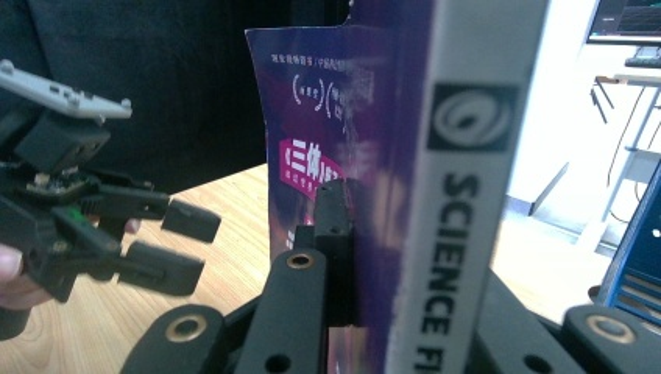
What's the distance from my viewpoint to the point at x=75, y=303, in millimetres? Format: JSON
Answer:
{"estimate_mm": 338}
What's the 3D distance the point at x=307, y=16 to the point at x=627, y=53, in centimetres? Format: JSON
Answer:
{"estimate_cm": 134.8}
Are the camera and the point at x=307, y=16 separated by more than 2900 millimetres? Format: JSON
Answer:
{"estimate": false}
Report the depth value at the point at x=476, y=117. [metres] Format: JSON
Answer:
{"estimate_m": 0.034}
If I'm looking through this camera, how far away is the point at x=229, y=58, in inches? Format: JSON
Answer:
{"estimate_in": 50.5}
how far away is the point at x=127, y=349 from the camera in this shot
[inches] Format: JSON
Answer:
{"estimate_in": 11.4}
